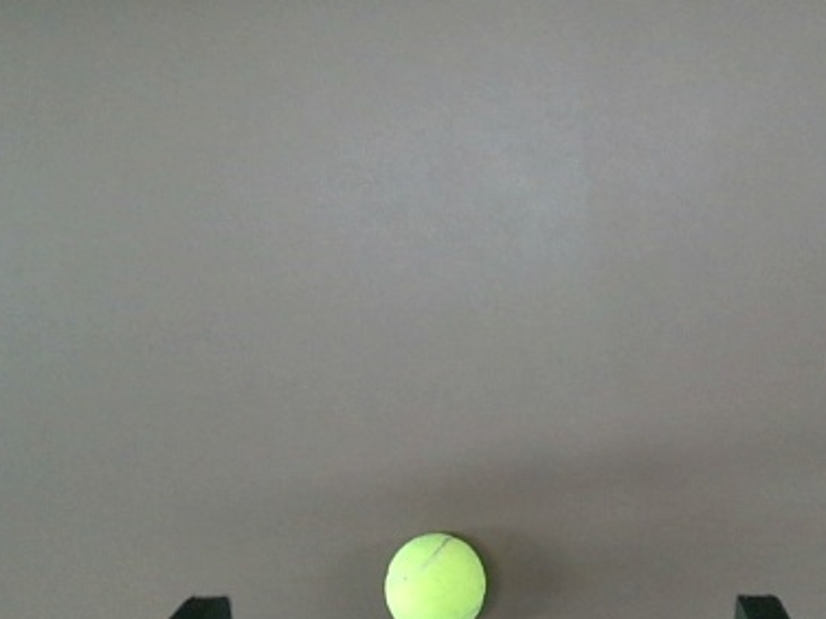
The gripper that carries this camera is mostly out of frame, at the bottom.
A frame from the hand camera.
whats the distance to the tennis ball from the gripper fingers
[cm] Digits only. 41.1
